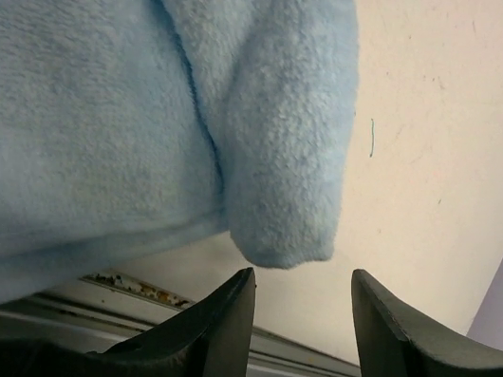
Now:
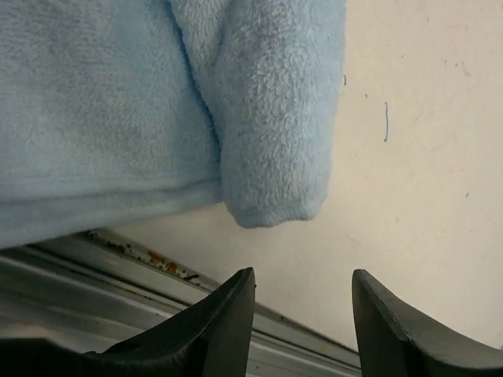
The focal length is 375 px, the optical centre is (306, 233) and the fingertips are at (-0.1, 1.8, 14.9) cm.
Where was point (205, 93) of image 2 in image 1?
[213, 127]
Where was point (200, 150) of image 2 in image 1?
[205, 184]
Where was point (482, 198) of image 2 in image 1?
[451, 204]
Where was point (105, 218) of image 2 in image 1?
[105, 261]
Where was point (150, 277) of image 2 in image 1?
[139, 307]
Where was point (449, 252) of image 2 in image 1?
[422, 256]
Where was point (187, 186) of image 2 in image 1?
[192, 221]
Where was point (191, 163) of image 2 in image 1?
[196, 198]
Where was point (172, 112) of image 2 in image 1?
[181, 149]
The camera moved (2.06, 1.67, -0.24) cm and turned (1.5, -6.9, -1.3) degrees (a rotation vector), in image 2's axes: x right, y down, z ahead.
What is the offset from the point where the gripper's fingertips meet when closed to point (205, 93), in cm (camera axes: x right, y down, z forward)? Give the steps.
In image 1: (213, 127)
Lens distortion: small
Corrected for the turn = (213, 127) rotated by (-1.5, 6.9, 1.3) degrees = (262, 138)
Parallax in x = 262 - 205 = 57 px
Pixels from centre = 262 - 306 = -44 px
Depth = (focal length * move right - pixels from centre * move ahead) / parallax = (375 * 2.06 - (-44) * (-0.24)) / 57 = (772.5 - 10.56) / 57 = 761.94 / 57 = 13.4 cm
Right of the camera = (x - centre x) * depth / focal length = (205 - 306) * 13.4 / 375 = -3.6 cm
Down from the camera = (y - centre y) * depth / focal length = (93 - 233) * 13.4 / 375 = -5.0 cm
From the fingertips = (right, down, depth) - fingertips = (-3.6, -5.0, 13.4) - (-0.1, 1.8, 14.9) = (-3.5, -6.8, -1.5) cm
If I closed now, would that point be between the fingertips? no
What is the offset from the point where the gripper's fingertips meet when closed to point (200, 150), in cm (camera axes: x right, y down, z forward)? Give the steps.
In image 1: (205, 184)
Lens distortion: small
Corrected for the turn = (205, 184) rotated by (-1.5, 6.9, 1.3) degrees = (253, 193)
Parallax in x = 253 - 200 = 53 px
Pixels from centre = 253 - 306 = -53 px
Depth = (focal length * move right - pixels from centre * move ahead) / parallax = (375 * 2.06 - (-53) * (-0.24)) / 53 = (772.5 - 12.72) / 53 = 759.78 / 53 = 14.3 cm
Right of the camera = (x - centre x) * depth / focal length = (200 - 306) * 14.3 / 375 = -4.0 cm
Down from the camera = (y - centre y) * depth / focal length = (150 - 233) * 14.3 / 375 = -3.2 cm
From the fingertips = (right, down, depth) - fingertips = (-4.0, -3.2, 14.3) - (-0.1, 1.8, 14.9) = (-3.9, -5.0, -0.6) cm
If I closed now, would that point be between the fingertips? no
